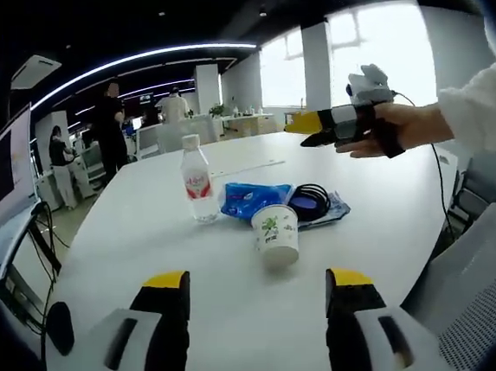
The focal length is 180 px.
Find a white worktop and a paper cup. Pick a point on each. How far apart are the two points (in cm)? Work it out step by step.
White worktop: pixel (391, 210), depth ≈ 34.2 cm
Paper cup: pixel (277, 233), depth ≈ 23.8 cm
Gap in the image plane ≈ 28.7 cm
Depth gap = 34.2 − 23.8 = 10.4 cm
Straight-line distance = √(gap in the image plane² + depth gap²) = √(28.7² + 10.4²) = 30.5 cm
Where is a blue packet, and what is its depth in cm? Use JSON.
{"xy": [253, 195], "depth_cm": 35.2}
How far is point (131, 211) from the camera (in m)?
0.418
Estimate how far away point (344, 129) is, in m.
0.225
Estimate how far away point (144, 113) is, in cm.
266.5
